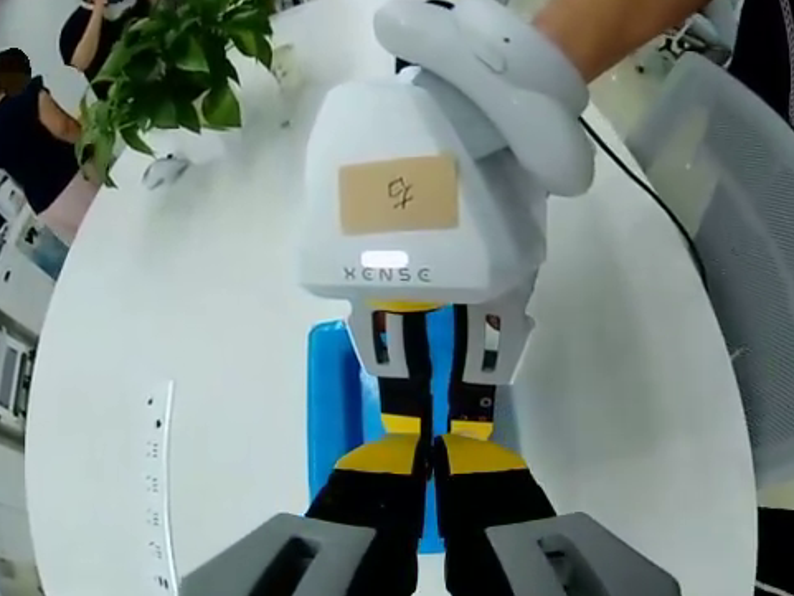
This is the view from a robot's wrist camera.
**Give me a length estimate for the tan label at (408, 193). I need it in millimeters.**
25mm

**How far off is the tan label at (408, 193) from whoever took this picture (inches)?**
2.7in

